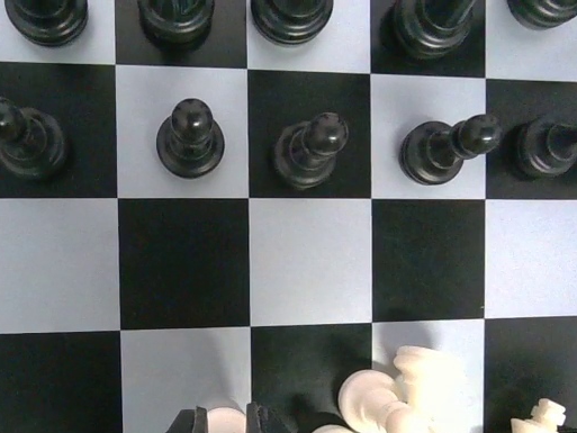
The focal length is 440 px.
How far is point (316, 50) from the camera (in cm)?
10.9
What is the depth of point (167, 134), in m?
0.10
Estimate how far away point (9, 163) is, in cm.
9.6
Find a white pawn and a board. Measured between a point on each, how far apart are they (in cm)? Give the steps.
White pawn: at (371, 407), depth ≈ 10.3 cm
Board: at (119, 295), depth ≈ 10.6 cm
Gap in the image plane ≈ 6.5 cm
Depth gap = 10.6 − 10.3 = 0.3 cm
Distance = √(gap in the image plane² + depth gap²) = √(6.5² + 0.3²) = 6.5 cm
